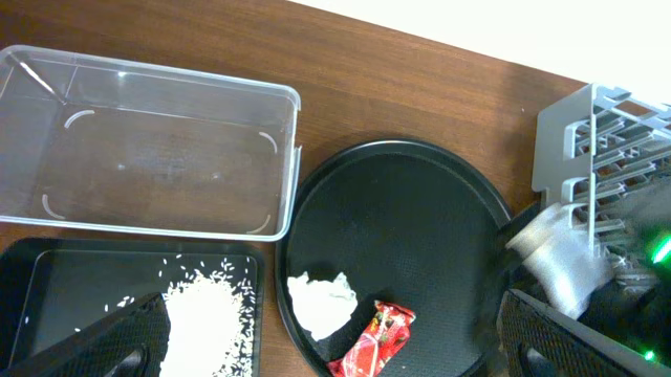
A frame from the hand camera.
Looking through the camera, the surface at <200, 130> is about 472 millimeters away.
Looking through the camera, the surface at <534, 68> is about 647 millimeters away.
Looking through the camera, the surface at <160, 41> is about 502 millimeters away.
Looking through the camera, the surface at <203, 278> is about 419 millimeters away.
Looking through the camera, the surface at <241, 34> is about 534 millimeters away.
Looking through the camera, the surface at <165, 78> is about 389 millimeters away.
